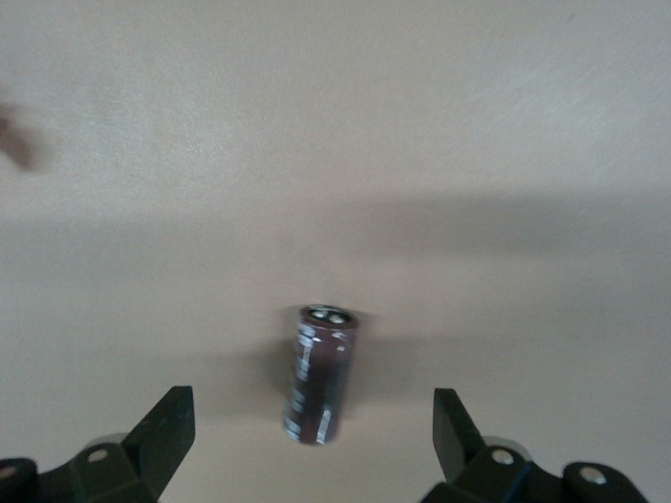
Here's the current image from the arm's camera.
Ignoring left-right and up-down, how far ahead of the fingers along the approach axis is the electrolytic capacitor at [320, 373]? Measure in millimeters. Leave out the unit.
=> 25
